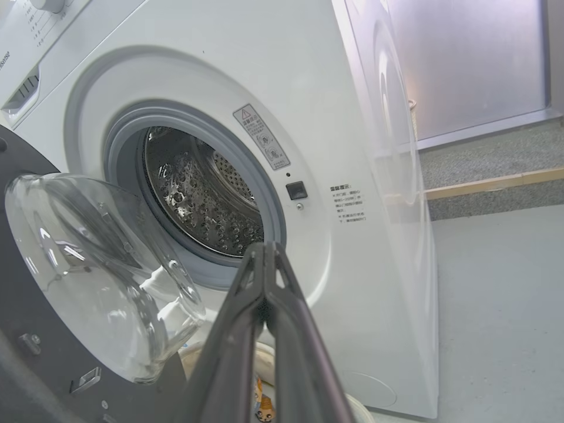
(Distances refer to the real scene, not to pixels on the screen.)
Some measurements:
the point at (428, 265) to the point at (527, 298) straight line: 25.4 centimeters
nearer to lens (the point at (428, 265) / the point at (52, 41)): the point at (52, 41)
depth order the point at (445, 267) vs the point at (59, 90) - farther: the point at (445, 267)
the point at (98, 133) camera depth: 44.4 centimeters
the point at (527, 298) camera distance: 64.9 centimeters
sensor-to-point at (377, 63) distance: 35.0 centimeters
